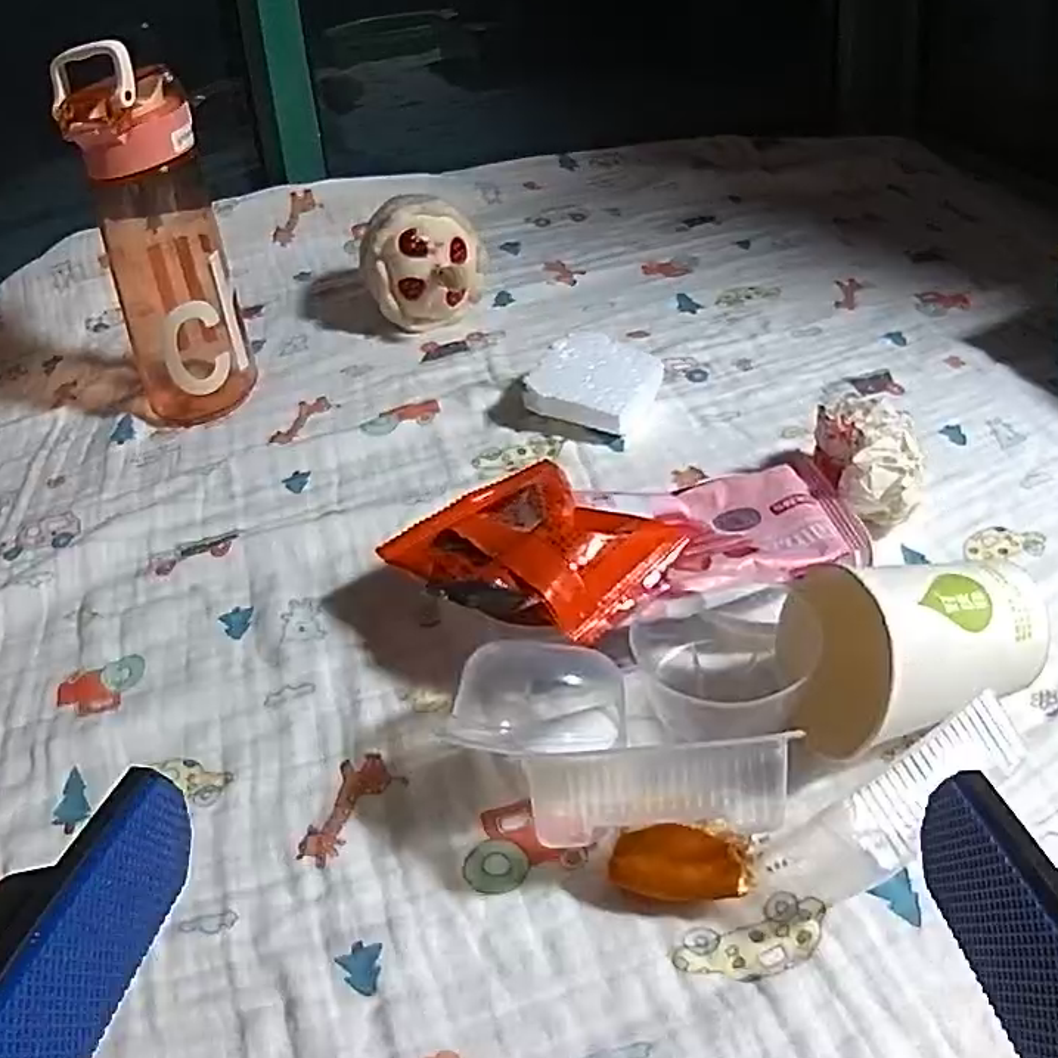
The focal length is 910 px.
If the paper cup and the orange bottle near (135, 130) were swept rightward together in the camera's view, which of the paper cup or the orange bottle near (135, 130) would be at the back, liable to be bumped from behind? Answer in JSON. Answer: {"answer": "the orange bottle"}
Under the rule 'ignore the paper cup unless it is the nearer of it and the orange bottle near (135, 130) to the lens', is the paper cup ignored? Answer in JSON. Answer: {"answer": "no"}
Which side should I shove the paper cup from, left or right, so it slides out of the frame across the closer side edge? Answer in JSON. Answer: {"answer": "left"}
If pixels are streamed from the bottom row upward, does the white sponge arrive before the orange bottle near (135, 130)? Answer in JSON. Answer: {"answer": "yes"}
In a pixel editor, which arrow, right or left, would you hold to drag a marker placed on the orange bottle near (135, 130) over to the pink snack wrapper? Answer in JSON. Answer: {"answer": "right"}
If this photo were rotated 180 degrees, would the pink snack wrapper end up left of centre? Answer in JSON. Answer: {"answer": "yes"}
